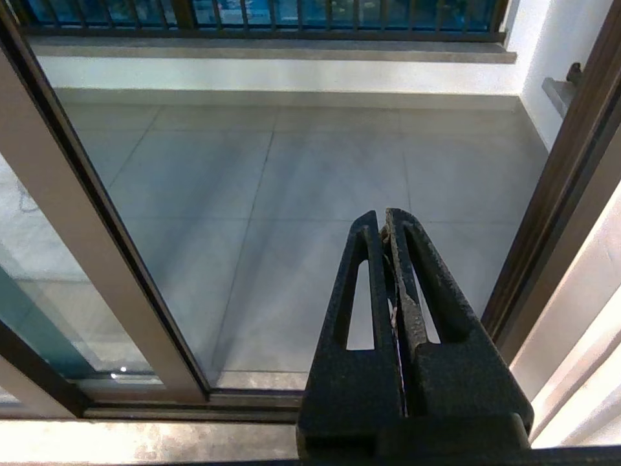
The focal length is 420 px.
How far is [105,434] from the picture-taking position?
1.029 meters

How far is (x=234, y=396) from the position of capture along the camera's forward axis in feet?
3.415

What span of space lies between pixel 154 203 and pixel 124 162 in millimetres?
296

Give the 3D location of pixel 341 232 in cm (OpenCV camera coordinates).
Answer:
(11.2, -0.3, 141.5)

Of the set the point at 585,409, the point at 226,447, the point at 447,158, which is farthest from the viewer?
the point at 447,158

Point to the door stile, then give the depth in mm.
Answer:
(66, 213), 641 mm

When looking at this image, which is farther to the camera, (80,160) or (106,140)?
(106,140)

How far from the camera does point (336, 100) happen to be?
1.932m

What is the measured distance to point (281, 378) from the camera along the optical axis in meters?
1.088

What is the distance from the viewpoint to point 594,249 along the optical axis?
47.7cm

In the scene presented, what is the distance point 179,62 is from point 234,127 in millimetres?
375

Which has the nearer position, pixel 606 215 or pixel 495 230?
pixel 606 215

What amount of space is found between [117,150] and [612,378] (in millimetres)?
1819

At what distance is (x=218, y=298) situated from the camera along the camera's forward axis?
1.275 meters

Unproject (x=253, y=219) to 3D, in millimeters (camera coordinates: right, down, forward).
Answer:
(-190, -46, 1483)

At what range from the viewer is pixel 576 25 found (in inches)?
55.36

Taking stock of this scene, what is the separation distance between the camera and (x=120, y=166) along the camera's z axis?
1.716 m

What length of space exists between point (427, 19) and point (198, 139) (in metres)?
1.112
